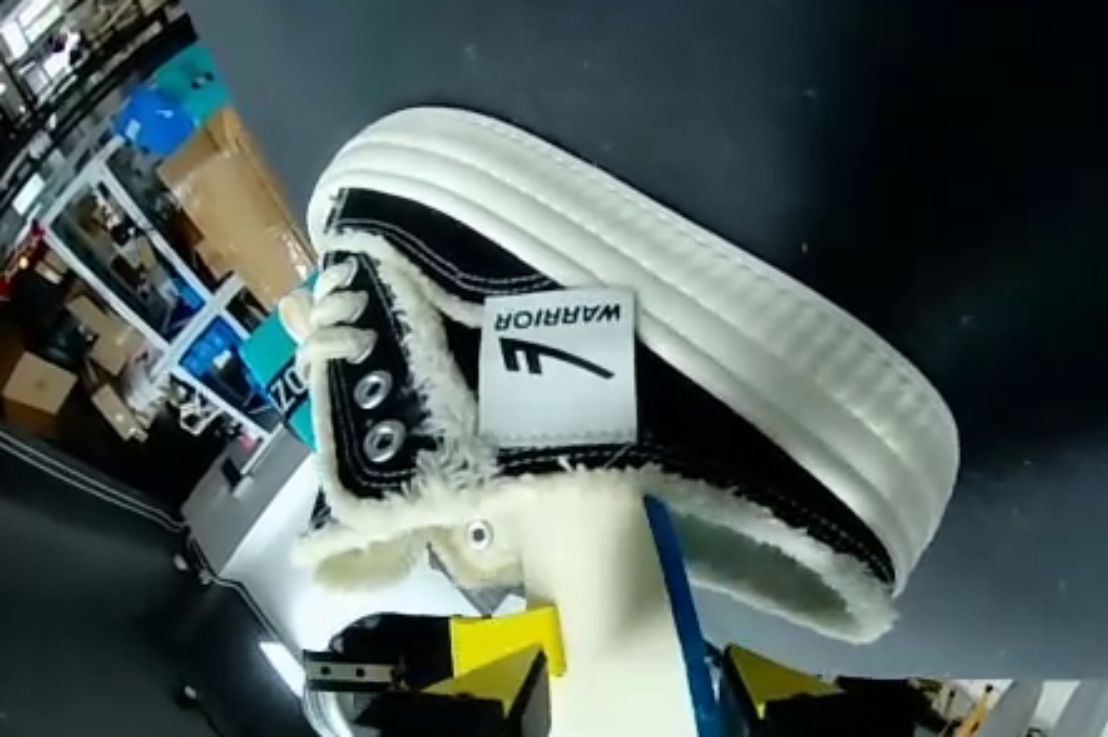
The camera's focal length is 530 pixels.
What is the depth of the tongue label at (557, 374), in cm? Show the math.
True span: about 3.4 cm
Edges: (557, 292), (557, 444)
Span in pixels = 444 - 292 = 152 px
Distance = focal length * true span / span in pixels = 530 * 3.4 / 152 = 11.9 cm
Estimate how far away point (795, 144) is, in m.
0.081
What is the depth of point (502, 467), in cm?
10.8
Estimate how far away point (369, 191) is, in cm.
14.3
